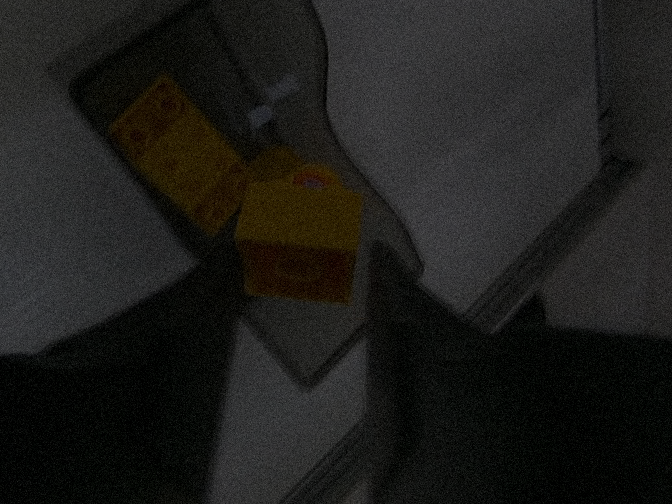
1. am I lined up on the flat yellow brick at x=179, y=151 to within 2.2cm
No
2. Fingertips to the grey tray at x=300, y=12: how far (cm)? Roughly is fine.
14cm
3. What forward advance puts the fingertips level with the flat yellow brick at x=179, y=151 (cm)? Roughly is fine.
6cm
